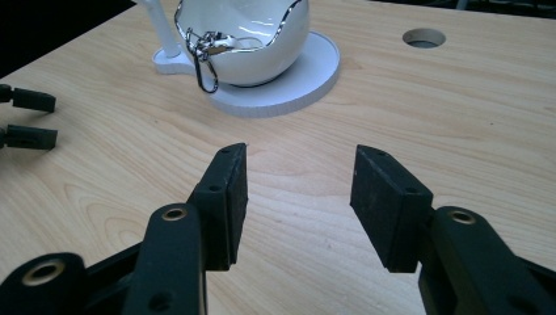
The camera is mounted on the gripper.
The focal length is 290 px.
Question: Which is farther out, the spot at (58, 146) or the metal snap hook at (205, 61)?
Answer: The spot at (58, 146)

Question: Which is the far one, the spot at (510, 221) or the spot at (405, 70)?
Answer: The spot at (405, 70)

Question: Give me the range from the camera to the spot at (85, 141). (in centimetres)
Answer: About 32.1 centimetres

Question: The spot at (405, 70) to the metal snap hook at (205, 61), how far? (in centimetres)
Answer: About 21.7 centimetres

